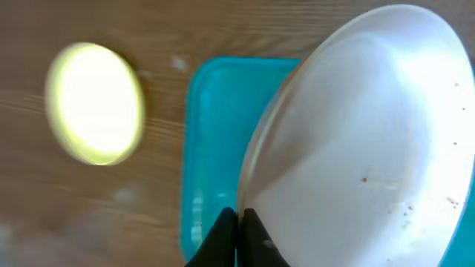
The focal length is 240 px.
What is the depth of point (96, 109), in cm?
38.0
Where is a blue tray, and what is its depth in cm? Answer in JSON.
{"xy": [211, 141], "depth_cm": 32.1}
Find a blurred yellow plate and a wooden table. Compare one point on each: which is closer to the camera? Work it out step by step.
Blurred yellow plate: at (95, 102), depth ≈ 37.9 cm
Wooden table: at (67, 223), depth ≈ 45.7 cm
Compare the depths: 37.9 < 45.7
Closer to the camera: blurred yellow plate
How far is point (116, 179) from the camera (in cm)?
39.6
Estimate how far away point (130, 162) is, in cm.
38.0
